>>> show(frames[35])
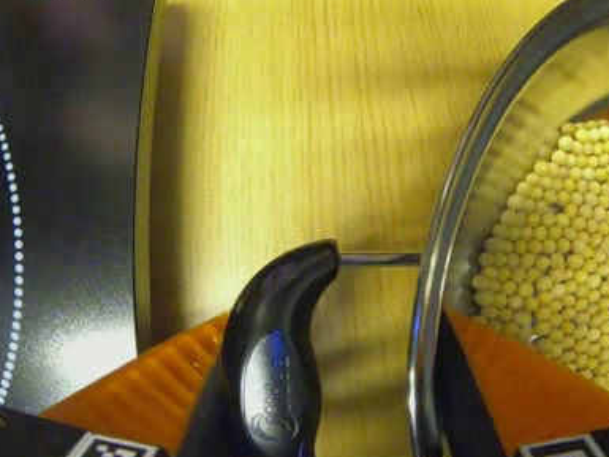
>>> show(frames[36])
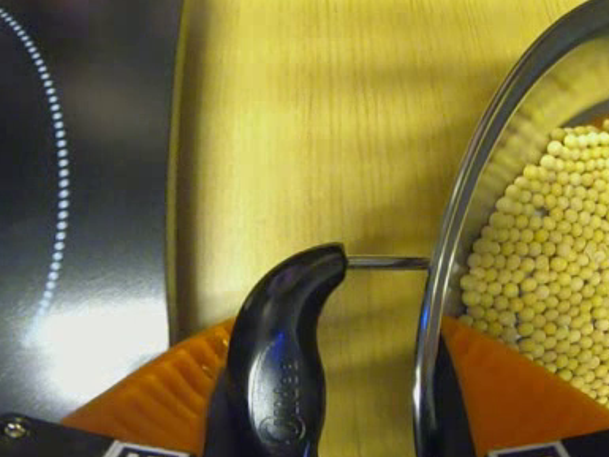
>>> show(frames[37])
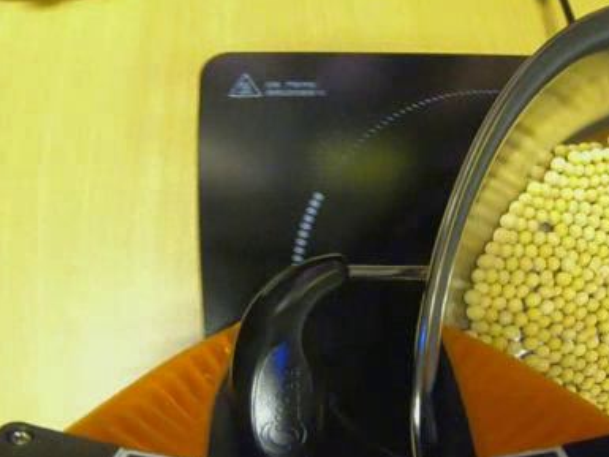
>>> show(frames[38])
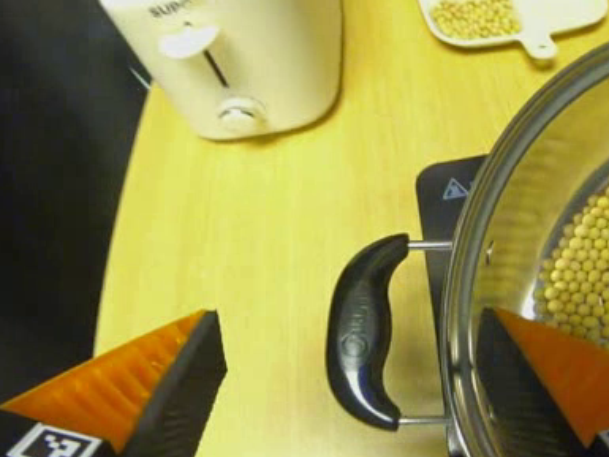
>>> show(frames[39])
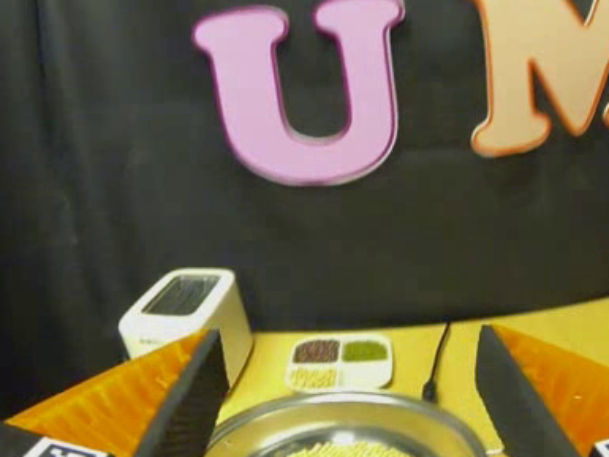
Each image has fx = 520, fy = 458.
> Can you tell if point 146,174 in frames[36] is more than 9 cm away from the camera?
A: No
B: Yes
B
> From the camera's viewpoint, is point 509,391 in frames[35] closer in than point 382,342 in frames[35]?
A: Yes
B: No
A
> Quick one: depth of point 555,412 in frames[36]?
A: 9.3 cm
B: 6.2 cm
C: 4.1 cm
A
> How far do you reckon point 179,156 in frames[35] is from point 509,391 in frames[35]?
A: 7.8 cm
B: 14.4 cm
B
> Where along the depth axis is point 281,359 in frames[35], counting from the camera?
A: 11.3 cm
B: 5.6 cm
A
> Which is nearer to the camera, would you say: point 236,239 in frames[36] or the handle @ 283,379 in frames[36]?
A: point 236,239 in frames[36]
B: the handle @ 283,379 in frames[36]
B
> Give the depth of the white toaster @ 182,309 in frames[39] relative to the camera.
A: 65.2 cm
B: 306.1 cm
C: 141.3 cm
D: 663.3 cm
A
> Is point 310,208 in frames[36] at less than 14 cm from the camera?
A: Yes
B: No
B
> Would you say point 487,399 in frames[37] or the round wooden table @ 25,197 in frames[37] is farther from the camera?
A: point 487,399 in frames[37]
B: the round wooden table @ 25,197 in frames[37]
B
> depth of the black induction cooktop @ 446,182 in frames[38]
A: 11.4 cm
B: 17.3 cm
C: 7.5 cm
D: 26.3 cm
D
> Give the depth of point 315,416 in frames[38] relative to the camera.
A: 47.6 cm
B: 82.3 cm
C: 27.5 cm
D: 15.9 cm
C
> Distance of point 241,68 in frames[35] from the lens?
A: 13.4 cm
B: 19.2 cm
B
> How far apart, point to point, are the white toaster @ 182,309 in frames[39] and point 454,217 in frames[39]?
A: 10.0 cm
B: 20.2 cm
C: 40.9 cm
C
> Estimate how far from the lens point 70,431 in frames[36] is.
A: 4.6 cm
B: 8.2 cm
B
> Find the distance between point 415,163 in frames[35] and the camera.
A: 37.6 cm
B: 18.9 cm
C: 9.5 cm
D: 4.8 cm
B
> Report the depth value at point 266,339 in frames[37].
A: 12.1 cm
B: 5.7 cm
A
